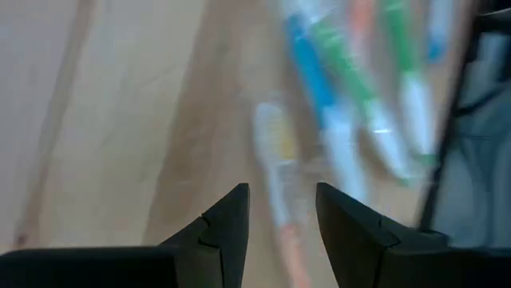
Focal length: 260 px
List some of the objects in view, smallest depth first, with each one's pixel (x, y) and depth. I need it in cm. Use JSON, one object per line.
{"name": "green and white toothbrush", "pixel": [330, 42], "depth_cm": 13.5}
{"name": "orange and white toothbrush", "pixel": [275, 148], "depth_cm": 14.1}
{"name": "blue and white toothbrush", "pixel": [338, 138], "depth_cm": 14.3}
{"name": "orange and white toothbrush", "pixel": [361, 17], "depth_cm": 15.3}
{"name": "green and white toothbrush", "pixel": [415, 97], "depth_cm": 17.1}

